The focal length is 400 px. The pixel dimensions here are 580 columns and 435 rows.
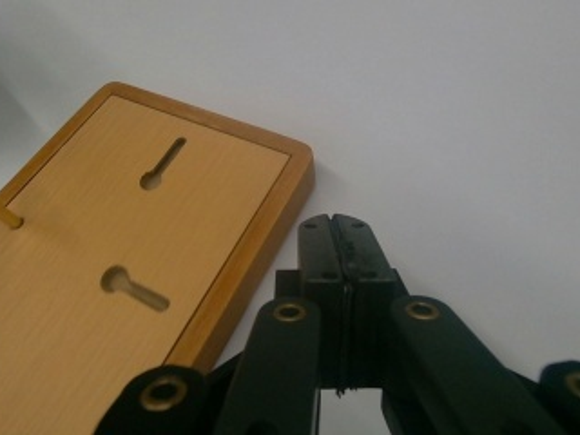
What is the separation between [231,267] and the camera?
14.8cm

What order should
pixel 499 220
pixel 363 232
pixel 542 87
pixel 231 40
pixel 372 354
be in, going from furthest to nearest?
pixel 231 40, pixel 542 87, pixel 499 220, pixel 363 232, pixel 372 354

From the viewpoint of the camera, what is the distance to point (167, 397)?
57 millimetres

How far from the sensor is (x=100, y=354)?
5.40 inches

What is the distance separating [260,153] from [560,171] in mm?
138

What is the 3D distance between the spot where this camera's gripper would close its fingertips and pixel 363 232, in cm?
1.6

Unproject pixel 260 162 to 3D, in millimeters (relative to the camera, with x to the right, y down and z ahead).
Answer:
(-13, -24, 170)

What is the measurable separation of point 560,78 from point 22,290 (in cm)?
27.3

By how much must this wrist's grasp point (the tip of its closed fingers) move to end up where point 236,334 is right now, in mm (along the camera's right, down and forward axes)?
(-32, 39, 43)

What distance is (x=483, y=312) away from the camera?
0.495 feet

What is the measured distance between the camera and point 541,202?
0.562 ft

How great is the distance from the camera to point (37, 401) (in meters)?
0.13

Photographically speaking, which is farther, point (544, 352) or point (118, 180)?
point (118, 180)

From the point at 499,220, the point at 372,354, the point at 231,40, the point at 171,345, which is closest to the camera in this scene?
the point at 372,354

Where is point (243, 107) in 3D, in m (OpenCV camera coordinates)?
(-0.025, -0.060, 0.216)

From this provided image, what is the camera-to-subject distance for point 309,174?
172 mm

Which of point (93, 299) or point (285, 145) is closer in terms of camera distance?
point (93, 299)

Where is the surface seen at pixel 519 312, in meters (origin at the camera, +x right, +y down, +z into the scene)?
(0.089, 0.037, 0.150)

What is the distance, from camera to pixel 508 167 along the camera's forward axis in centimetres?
18.2

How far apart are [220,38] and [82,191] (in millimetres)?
133

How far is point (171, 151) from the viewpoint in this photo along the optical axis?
0.587ft

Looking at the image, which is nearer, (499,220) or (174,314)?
(174,314)

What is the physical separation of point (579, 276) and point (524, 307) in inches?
1.07

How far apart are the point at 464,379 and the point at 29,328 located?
151mm

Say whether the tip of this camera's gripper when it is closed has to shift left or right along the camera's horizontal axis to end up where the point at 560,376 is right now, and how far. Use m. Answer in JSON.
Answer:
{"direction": "right", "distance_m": 0.028}

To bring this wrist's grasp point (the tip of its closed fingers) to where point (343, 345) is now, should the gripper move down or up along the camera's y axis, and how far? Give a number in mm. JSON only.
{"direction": "down", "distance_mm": 19}

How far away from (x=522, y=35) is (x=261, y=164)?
0.581ft
